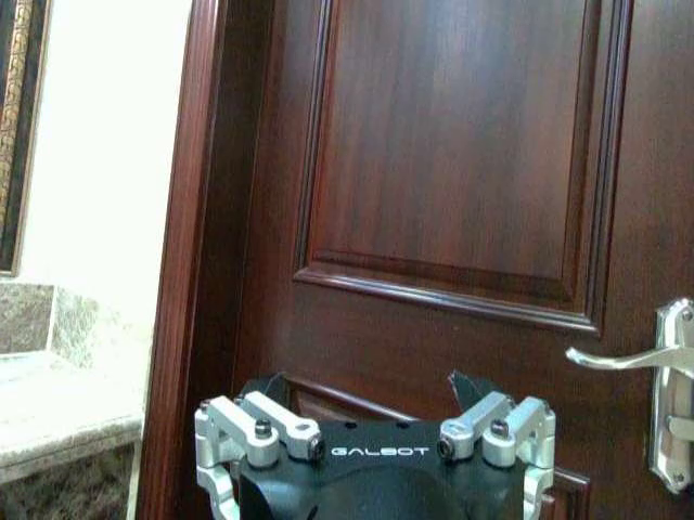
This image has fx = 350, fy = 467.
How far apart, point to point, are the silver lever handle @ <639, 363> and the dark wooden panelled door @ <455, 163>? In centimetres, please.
27
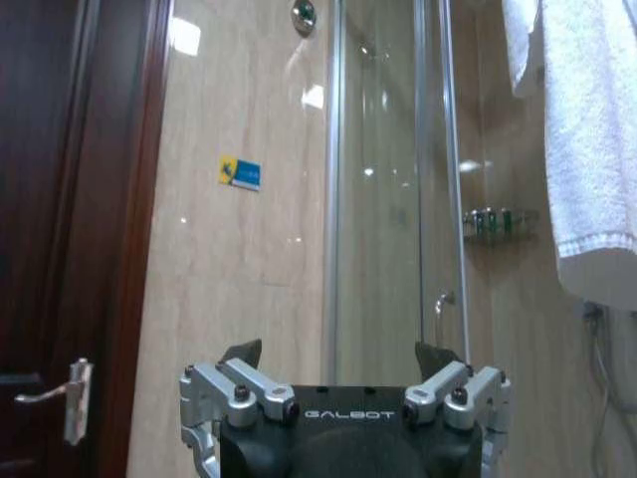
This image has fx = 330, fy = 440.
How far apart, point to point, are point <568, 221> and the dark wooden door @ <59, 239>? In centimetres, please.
108
